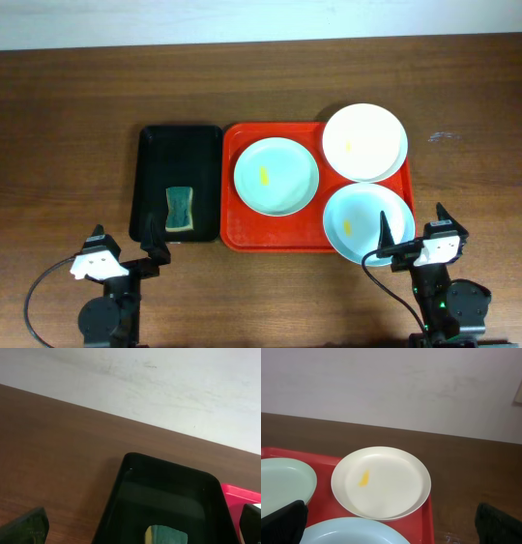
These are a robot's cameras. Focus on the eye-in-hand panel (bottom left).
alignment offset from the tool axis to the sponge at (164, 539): right: 2.5 cm, down: 14.3 cm
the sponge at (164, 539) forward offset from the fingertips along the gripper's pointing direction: 9.9 cm
